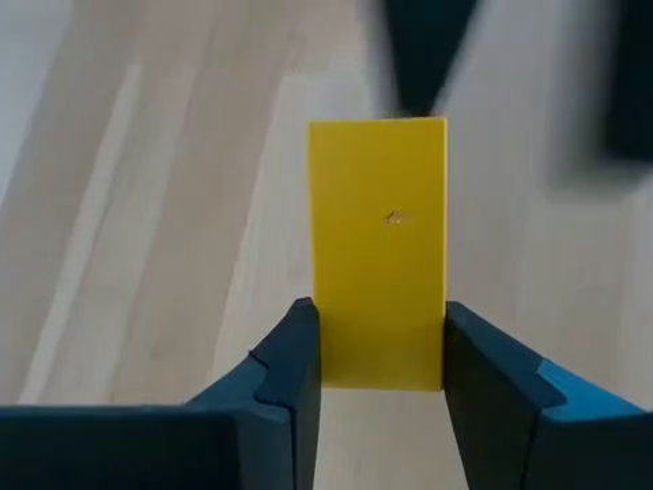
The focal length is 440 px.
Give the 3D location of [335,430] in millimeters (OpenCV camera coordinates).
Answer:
(5, 92, 216)

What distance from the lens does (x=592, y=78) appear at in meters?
0.239

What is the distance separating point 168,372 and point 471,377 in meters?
0.192

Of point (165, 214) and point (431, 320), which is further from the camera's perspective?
point (165, 214)

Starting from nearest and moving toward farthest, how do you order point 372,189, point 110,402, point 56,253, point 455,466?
point 372,189 < point 455,466 < point 110,402 < point 56,253

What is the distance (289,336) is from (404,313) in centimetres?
2.7

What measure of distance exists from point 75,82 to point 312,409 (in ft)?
0.908

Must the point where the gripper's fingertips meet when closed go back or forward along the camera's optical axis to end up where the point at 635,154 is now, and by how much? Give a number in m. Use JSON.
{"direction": "back", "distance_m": 0.038}

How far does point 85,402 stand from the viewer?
233mm

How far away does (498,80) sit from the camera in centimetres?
24.4

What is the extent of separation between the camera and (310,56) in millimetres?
258

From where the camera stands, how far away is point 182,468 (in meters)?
0.037

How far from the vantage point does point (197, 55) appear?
0.877 ft

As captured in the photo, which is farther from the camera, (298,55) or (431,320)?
(298,55)

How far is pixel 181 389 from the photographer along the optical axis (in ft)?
0.739

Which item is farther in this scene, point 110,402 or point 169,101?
point 169,101

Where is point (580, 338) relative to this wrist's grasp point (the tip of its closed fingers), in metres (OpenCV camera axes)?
(0.109, 0.025, 0.098)

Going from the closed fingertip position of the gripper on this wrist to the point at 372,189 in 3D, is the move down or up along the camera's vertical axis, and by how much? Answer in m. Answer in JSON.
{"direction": "up", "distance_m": 0.032}

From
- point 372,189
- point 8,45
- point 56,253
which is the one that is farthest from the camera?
point 8,45

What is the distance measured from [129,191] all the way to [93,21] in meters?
0.121

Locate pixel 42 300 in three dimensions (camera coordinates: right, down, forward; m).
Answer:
(-0.160, 0.031, 0.251)

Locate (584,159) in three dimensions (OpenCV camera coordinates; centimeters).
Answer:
(13.7, -4.5, 22.9)

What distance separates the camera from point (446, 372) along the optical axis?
0.095m

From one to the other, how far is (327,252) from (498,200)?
16.0 centimetres

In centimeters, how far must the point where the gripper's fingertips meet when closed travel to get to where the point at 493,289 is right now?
12.8

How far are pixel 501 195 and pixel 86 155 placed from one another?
23.6 centimetres

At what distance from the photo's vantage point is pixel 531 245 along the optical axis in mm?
220
